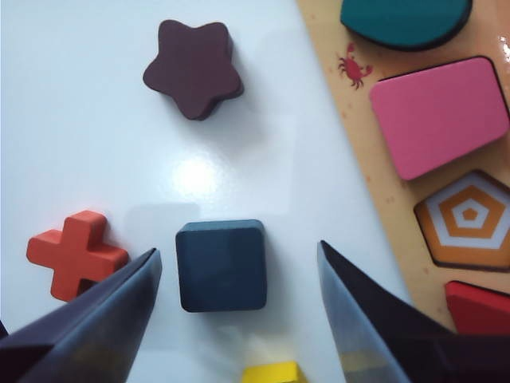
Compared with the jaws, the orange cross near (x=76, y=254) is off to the left.
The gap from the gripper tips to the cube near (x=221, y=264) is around 0.7 cm.
